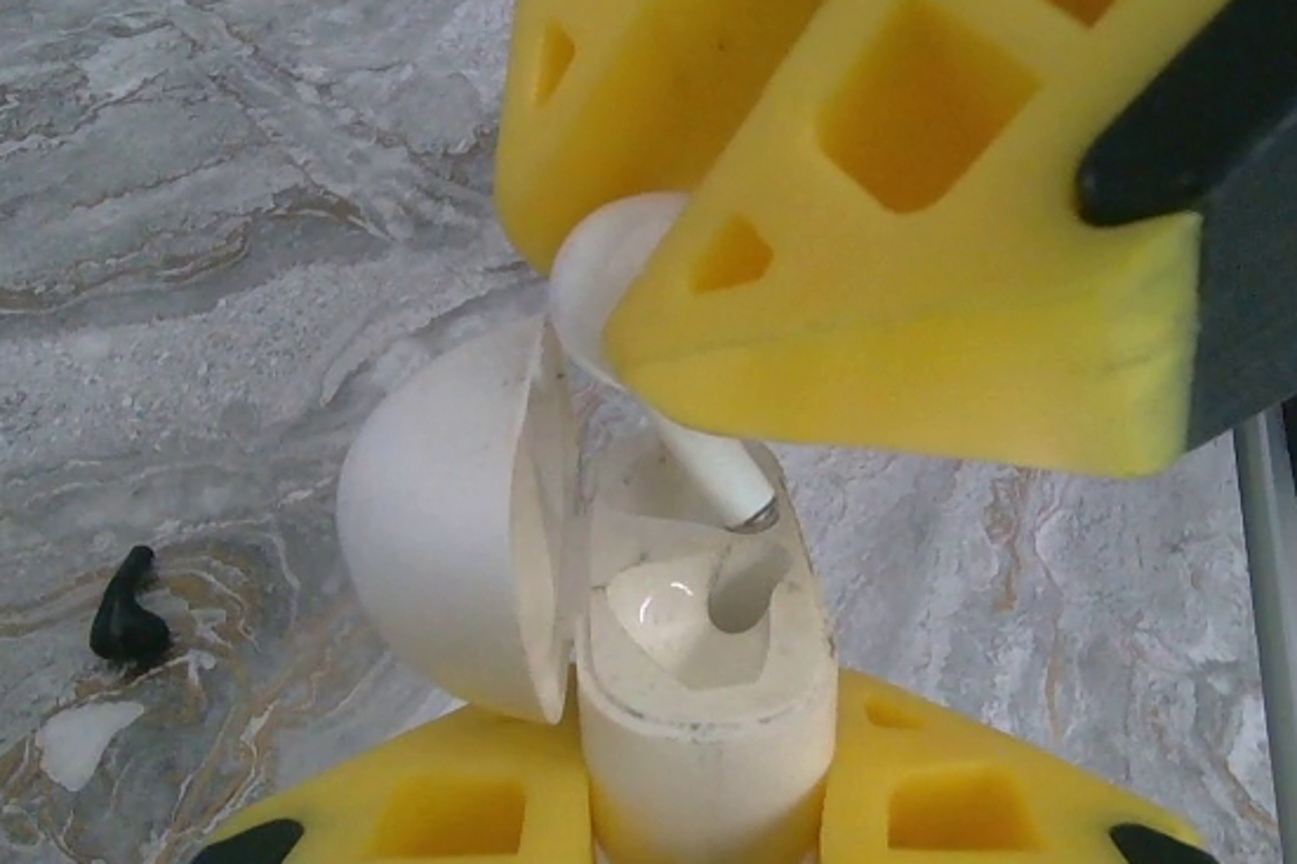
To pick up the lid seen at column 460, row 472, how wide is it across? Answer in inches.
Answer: 0.7 in
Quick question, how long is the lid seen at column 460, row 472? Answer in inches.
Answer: 1.1 in
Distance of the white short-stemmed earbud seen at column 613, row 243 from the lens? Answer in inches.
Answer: 2.7 in
